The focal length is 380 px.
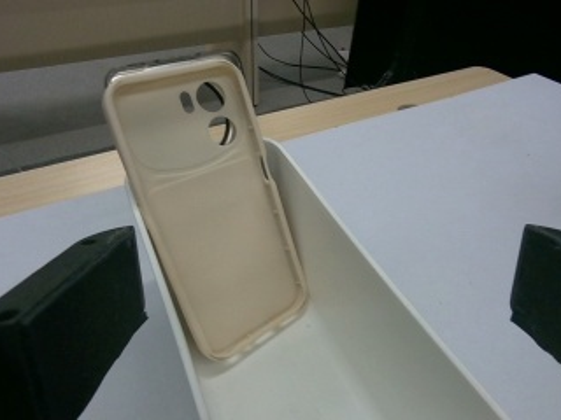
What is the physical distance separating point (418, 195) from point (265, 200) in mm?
185

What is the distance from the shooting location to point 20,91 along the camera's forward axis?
1.935 meters

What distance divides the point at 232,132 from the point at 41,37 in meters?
1.455

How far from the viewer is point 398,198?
0.360 metres

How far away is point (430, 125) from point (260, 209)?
0.316m

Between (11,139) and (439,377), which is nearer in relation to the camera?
(439,377)

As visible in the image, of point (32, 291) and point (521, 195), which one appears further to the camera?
point (521, 195)

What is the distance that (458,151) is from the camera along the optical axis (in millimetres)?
425

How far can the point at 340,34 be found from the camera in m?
1.923

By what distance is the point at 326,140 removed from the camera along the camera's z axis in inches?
17.03

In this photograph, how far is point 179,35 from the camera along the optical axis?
1525mm

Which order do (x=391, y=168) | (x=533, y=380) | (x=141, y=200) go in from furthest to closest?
(x=391, y=168) > (x=533, y=380) > (x=141, y=200)

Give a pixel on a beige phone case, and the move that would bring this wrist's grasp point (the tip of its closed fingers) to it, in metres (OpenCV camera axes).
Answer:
[213,217], offset (-0.055, -0.003, 0.120)

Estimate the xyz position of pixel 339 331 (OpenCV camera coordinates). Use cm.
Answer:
(3.6, 7.5, 23.3)

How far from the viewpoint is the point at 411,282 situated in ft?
0.940

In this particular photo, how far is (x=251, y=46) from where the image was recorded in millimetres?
1666

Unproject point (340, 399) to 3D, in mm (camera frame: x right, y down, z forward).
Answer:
(36, 112, 222)

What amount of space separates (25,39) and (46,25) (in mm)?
86

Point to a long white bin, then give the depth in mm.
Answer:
[363,289], 190 mm
